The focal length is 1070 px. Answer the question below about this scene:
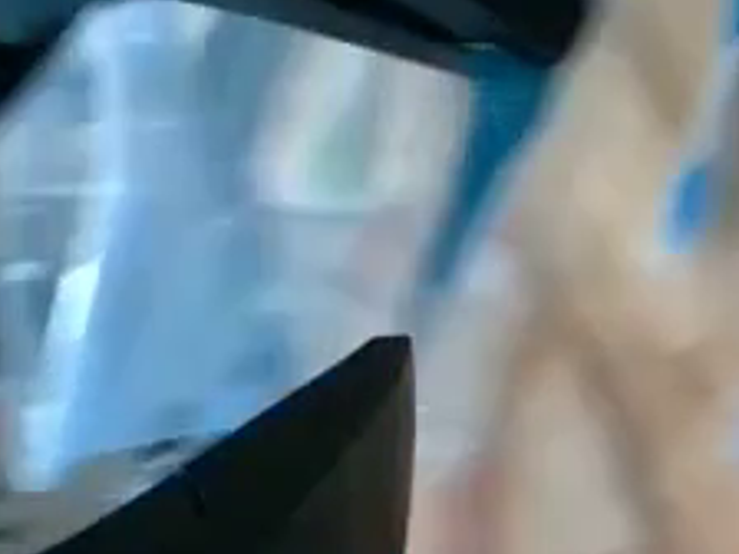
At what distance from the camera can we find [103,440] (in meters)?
0.502

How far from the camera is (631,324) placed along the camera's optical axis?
1.142 feet

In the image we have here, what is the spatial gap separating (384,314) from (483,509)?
109 millimetres

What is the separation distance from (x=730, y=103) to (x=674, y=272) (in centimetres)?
5.8

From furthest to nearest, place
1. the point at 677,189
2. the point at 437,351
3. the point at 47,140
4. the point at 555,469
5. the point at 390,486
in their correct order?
the point at 47,140
the point at 437,351
the point at 555,469
the point at 677,189
the point at 390,486

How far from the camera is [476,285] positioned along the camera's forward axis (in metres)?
0.435

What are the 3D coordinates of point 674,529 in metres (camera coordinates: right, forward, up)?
(0.097, 0.333, -0.080)

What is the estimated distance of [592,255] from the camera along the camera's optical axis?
1.200 ft

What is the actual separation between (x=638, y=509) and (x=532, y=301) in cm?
8.9

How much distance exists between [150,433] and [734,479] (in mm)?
296

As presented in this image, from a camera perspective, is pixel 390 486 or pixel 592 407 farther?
pixel 592 407

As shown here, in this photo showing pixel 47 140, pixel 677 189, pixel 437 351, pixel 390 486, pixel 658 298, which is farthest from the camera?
pixel 47 140

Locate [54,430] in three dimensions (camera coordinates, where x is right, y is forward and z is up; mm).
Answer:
(-128, 475, -63)

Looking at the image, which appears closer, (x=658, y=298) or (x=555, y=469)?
(x=658, y=298)

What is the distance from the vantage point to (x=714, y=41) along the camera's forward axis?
0.305 meters

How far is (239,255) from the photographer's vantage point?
0.438 m

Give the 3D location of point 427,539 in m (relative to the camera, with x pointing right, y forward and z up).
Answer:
(0.027, 0.473, -0.113)

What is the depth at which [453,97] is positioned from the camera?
0.443 meters

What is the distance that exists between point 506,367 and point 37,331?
263mm

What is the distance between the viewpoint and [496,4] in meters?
0.134

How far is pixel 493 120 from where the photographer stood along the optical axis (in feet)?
0.474

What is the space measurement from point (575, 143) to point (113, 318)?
0.189 meters

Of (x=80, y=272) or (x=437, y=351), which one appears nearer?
(x=80, y=272)
